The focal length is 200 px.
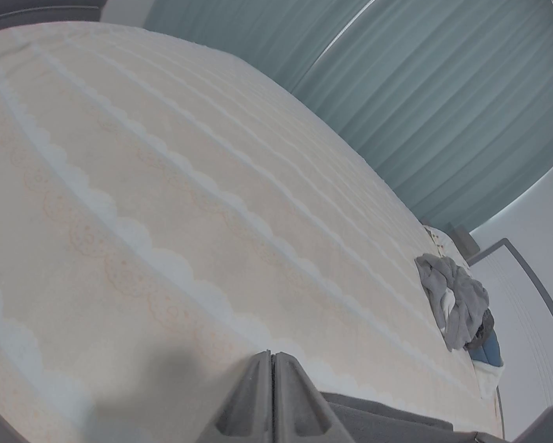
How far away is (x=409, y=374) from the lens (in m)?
0.160

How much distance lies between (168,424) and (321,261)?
0.541 feet

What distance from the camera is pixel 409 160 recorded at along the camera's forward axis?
126.1 centimetres

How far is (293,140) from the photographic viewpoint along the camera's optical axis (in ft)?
1.269

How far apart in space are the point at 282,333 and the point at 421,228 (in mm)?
1199

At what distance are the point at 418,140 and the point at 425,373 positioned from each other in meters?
1.459

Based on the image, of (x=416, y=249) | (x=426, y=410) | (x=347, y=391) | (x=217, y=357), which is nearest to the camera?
(x=217, y=357)

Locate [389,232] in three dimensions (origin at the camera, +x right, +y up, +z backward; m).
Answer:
(0.246, -0.019, -0.415)

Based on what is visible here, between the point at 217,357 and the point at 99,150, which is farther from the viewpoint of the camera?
the point at 99,150

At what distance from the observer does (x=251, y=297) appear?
117 mm

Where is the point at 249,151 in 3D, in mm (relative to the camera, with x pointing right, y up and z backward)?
(-32, 83, -238)

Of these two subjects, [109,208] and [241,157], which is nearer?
[109,208]

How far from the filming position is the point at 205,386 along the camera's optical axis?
7.0 centimetres

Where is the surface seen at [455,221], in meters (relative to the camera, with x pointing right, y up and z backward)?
(1.414, 0.051, -1.305)

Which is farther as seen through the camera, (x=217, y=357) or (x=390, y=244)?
(x=390, y=244)

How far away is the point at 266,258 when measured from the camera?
146 mm

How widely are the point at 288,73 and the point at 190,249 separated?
5.109 ft

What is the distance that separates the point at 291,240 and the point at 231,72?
608 mm

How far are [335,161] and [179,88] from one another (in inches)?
14.80

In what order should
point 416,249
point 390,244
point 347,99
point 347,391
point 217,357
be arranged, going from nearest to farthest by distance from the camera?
point 217,357 < point 347,391 < point 390,244 < point 416,249 < point 347,99

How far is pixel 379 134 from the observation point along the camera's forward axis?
126.0cm

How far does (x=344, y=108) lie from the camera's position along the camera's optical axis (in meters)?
1.264

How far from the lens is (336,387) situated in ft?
0.348
